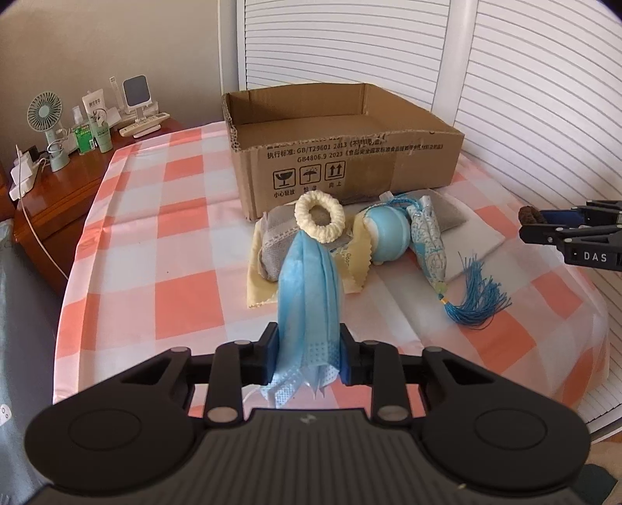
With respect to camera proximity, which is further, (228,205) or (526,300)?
(228,205)

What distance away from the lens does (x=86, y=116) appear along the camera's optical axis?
486mm

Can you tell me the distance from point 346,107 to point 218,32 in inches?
28.16

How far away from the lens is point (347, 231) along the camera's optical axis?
9.72 inches

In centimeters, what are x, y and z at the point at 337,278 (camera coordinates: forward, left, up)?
(14.7, -1.5, -0.9)

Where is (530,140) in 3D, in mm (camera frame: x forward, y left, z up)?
(349, -380, 205)

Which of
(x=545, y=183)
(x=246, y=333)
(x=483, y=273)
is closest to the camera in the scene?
(x=246, y=333)

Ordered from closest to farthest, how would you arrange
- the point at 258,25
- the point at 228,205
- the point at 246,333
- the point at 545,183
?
the point at 246,333
the point at 228,205
the point at 545,183
the point at 258,25

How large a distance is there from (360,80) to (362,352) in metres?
0.679

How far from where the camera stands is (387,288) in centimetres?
22.6

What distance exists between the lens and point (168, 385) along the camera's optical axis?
0.224ft

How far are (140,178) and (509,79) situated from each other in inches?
23.48

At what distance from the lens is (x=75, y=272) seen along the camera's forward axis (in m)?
0.228

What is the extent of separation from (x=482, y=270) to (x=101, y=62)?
1047 mm

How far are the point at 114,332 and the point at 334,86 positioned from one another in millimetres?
472

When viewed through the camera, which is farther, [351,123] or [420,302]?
[351,123]

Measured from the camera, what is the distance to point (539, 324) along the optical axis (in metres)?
0.193

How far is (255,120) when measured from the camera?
1.411ft

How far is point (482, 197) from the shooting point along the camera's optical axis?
32.2 cm

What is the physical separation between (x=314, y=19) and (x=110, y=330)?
2.619 ft

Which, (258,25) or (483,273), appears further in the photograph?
(258,25)

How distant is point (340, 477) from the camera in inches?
1.62

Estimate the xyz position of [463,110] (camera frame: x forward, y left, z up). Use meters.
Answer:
(0.421, -0.288, 0.276)
